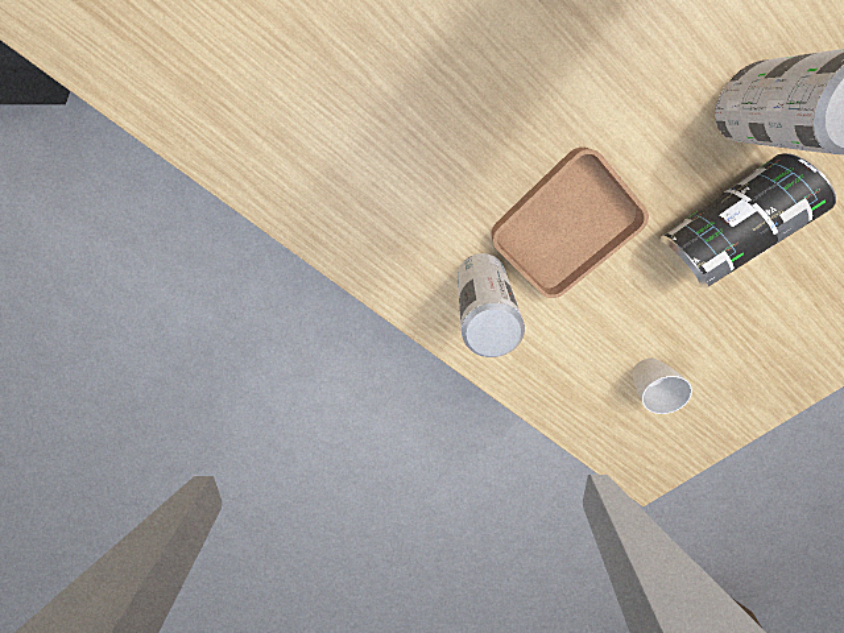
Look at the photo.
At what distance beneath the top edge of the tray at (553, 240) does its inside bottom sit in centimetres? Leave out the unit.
1.9
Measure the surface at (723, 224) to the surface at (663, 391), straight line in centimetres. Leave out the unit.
21.6
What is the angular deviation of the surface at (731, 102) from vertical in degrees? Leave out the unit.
0
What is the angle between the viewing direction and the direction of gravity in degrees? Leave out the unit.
27
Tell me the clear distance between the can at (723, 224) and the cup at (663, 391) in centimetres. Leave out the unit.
10.2
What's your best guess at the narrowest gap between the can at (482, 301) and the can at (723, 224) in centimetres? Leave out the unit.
15.4
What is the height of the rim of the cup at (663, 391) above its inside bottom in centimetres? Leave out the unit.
4.2
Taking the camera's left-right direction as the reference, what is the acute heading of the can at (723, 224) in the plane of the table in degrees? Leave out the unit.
43
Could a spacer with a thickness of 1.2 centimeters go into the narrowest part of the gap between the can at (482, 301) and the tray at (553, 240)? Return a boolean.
False
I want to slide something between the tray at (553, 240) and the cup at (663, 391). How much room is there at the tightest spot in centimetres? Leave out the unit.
14.2
